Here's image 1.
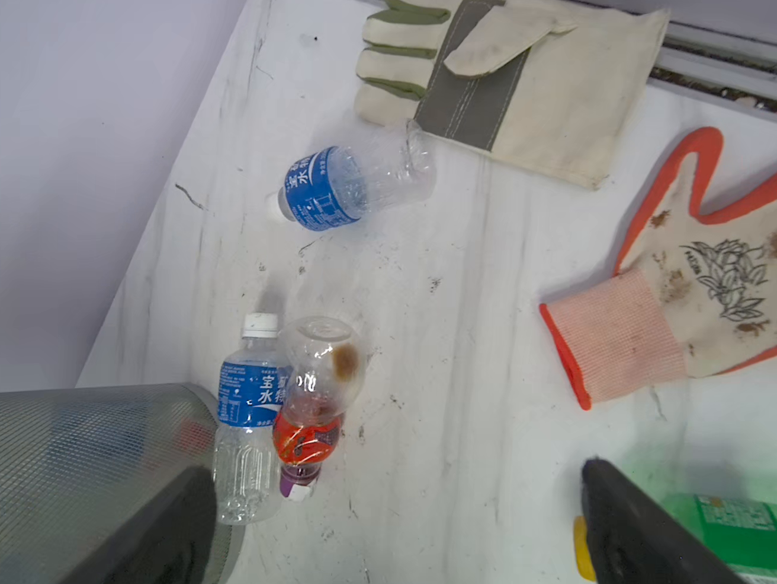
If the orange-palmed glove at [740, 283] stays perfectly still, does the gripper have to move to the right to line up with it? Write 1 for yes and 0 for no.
1

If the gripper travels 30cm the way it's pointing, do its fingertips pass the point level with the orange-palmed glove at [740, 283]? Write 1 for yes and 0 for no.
1

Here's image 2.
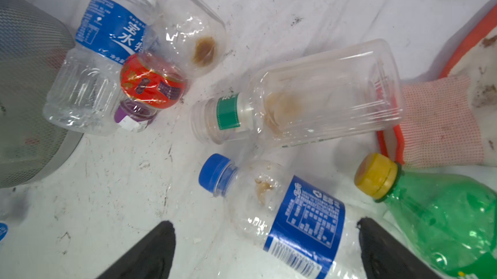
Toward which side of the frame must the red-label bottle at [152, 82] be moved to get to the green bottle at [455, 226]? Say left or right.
Right.

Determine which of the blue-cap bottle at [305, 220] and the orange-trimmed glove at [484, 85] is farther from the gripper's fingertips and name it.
The orange-trimmed glove.

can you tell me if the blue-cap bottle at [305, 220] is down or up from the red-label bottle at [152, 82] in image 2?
Down.

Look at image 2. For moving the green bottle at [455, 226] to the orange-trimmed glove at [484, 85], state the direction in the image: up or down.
Up.

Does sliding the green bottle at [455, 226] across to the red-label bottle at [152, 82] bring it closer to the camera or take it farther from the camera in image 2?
Farther.

